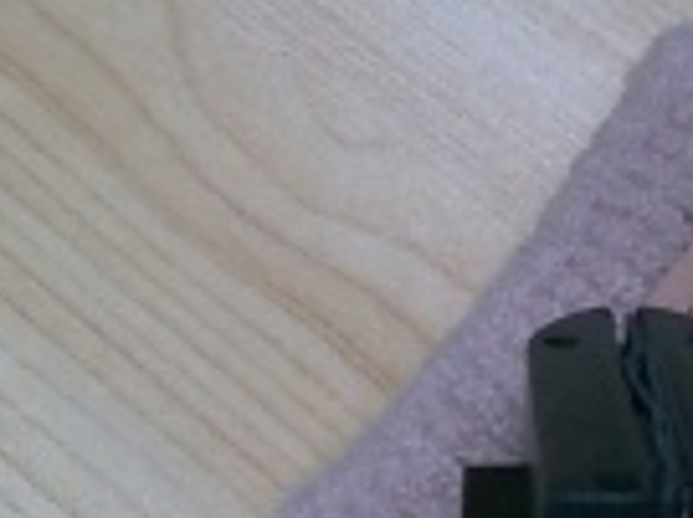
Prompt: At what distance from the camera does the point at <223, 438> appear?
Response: 13.4 centimeters.

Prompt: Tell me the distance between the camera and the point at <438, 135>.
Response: 14.2 centimeters.

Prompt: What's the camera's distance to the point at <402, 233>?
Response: 13.8 centimeters.

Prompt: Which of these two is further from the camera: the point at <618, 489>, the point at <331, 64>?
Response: The point at <331, 64>.

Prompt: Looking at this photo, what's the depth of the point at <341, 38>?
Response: 15.0 centimeters.

